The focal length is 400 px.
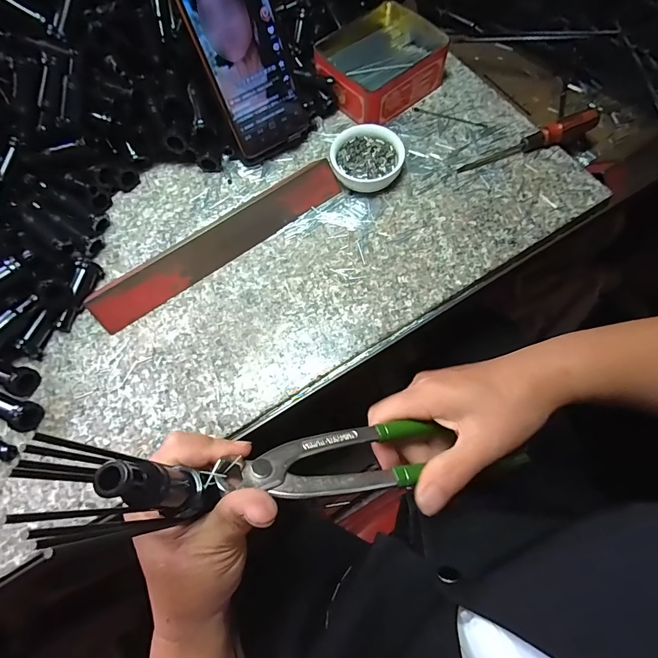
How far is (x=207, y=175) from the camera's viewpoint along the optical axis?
43.2cm

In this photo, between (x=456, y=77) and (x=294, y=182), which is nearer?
(x=294, y=182)

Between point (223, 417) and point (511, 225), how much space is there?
1.064 feet

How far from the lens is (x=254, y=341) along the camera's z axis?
357 millimetres

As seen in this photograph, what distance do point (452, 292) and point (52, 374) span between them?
0.365 m

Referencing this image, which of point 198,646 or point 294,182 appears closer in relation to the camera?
point 198,646

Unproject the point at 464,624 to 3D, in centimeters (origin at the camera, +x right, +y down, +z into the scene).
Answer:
(7.4, 16.1, 21.9)

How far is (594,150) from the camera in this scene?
45.4 cm

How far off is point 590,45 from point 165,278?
541mm

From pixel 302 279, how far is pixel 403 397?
0.535 ft

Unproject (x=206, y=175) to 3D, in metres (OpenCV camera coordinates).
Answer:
(-0.131, -0.165, 0.432)

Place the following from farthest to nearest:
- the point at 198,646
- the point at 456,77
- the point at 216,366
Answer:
the point at 456,77 → the point at 216,366 → the point at 198,646

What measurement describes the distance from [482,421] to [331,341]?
0.494 ft

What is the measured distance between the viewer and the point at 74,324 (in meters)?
0.370

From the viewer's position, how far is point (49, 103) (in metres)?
0.366

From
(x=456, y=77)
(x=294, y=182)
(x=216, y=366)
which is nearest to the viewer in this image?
(x=216, y=366)

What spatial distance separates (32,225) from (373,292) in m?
0.319

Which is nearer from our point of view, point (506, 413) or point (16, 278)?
point (506, 413)

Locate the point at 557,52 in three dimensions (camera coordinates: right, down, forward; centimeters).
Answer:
(27.9, -33.8, 49.2)

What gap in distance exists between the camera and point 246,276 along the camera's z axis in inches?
15.06

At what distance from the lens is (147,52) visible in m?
0.399

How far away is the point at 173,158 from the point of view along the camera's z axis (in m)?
0.442

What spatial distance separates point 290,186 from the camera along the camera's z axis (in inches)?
15.39
